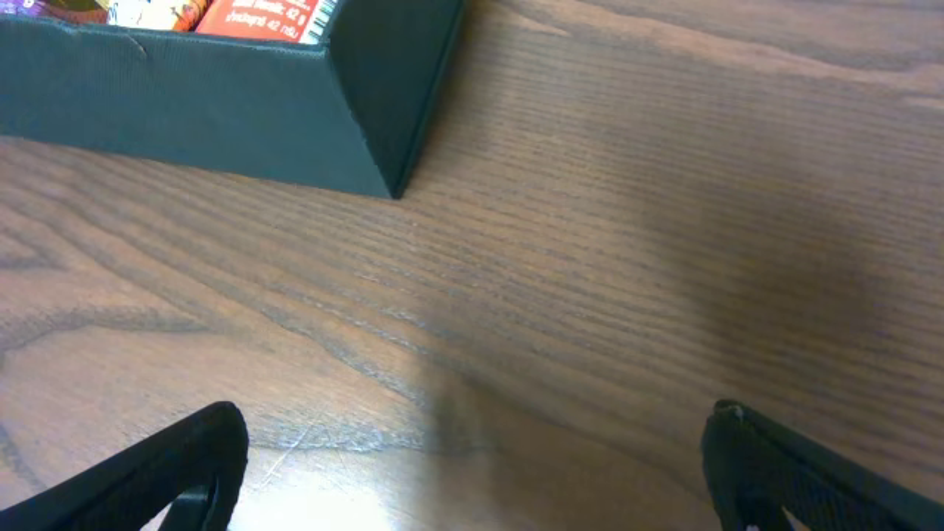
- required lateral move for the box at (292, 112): Left
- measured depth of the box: 0.153 metres
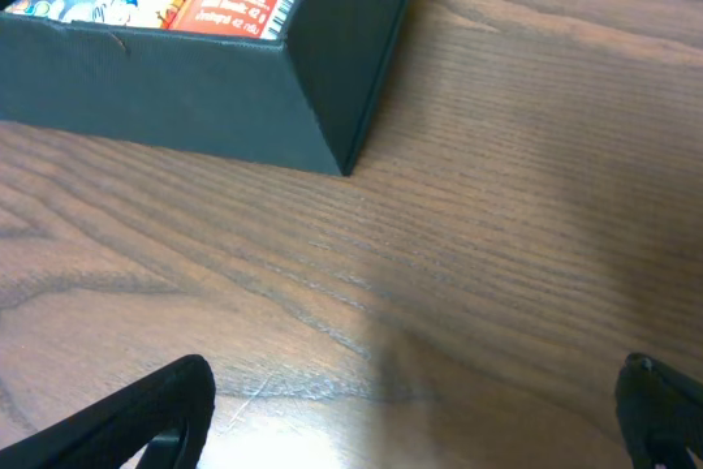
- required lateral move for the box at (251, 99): Left
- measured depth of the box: 0.153 metres
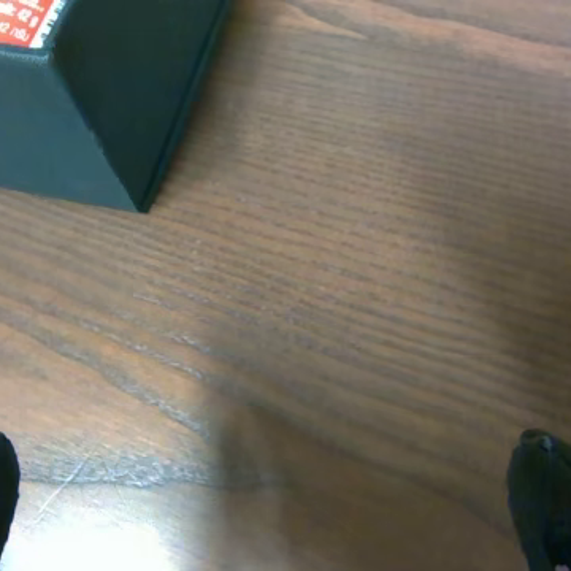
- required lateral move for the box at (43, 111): Left
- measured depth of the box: 0.151 metres
